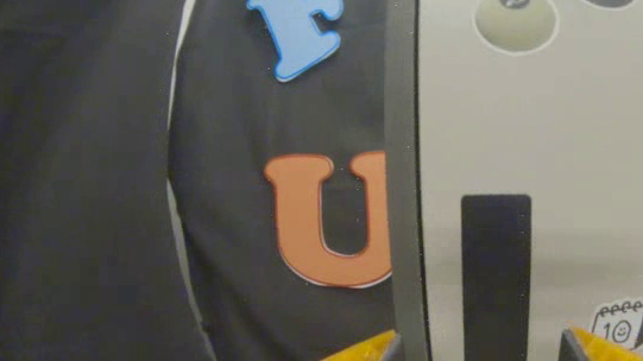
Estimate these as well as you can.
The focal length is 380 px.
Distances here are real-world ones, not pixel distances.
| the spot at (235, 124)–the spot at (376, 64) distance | 34.2 cm |
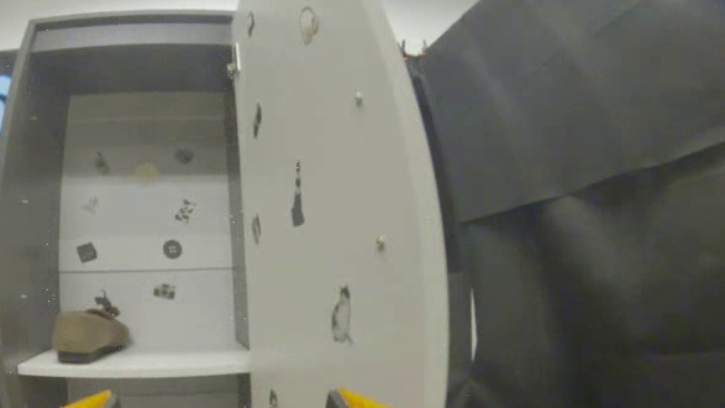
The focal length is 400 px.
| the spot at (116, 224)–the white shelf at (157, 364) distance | 38.2 cm |
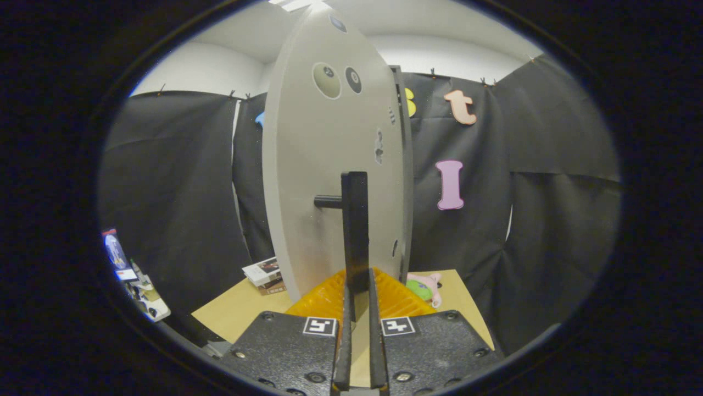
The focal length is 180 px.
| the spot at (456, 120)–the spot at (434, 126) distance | 15.3 cm |
